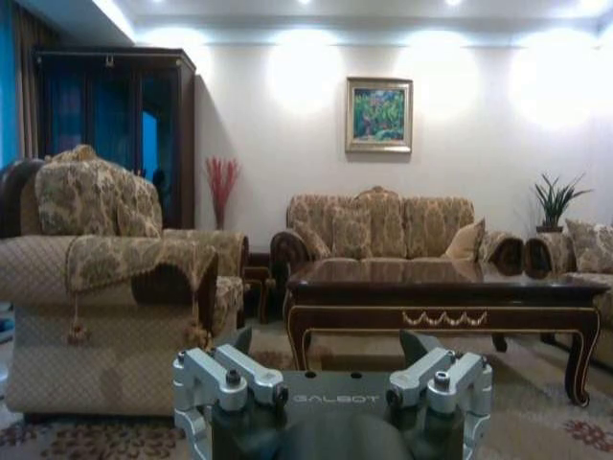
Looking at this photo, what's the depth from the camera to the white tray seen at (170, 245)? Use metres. not in frame
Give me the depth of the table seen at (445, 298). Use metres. 1.61
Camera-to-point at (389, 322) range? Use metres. 1.62
